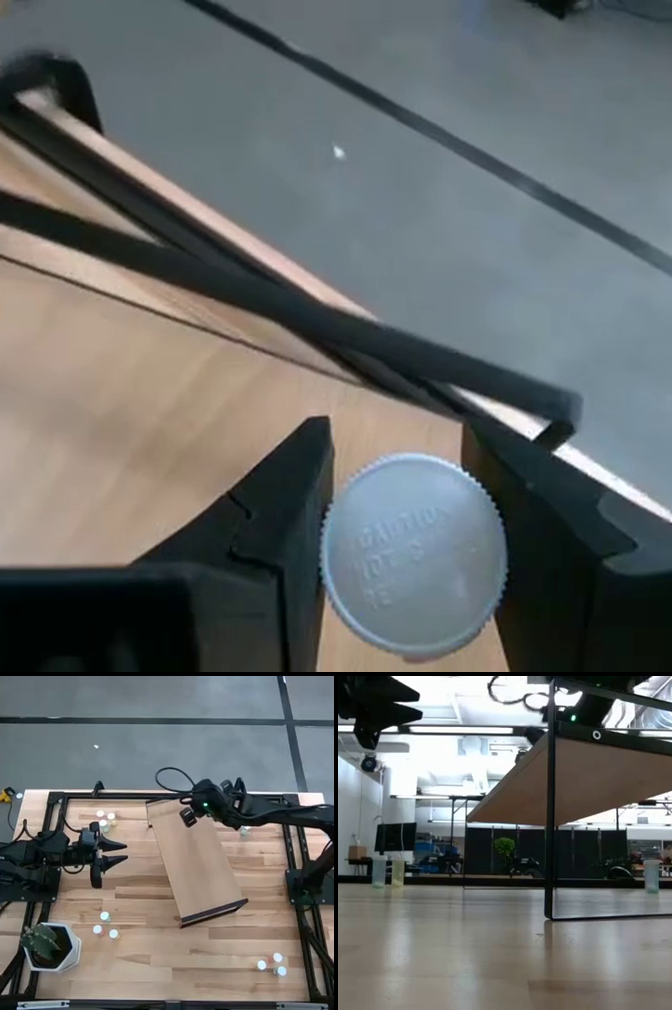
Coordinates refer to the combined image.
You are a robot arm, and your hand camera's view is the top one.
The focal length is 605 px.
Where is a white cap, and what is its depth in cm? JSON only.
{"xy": [413, 557], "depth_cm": 8.0}
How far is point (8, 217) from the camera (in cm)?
16.9
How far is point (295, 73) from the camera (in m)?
2.02
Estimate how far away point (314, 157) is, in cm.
178.9
